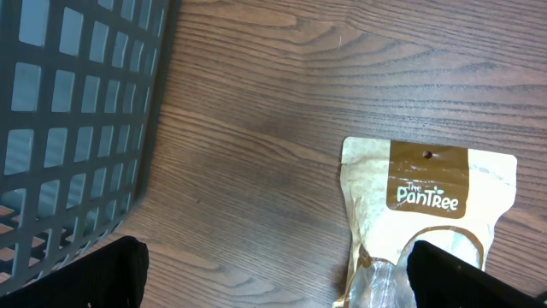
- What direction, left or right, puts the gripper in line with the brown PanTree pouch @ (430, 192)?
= right
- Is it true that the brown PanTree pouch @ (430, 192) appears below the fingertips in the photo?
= nope
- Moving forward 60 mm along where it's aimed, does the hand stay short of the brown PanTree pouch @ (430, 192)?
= yep
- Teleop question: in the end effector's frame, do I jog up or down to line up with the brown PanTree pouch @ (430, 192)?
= down
